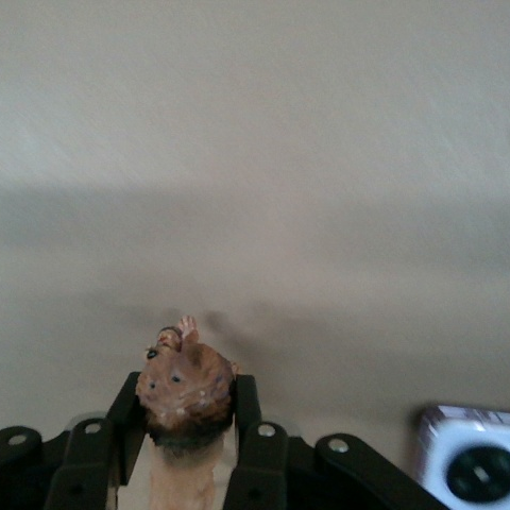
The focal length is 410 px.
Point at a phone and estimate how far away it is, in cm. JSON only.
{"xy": [485, 462], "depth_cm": 18.3}
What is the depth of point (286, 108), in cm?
18.1
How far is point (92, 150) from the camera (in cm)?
19.9
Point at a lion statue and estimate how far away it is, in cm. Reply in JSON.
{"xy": [184, 400], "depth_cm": 12.7}
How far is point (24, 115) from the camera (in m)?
0.201
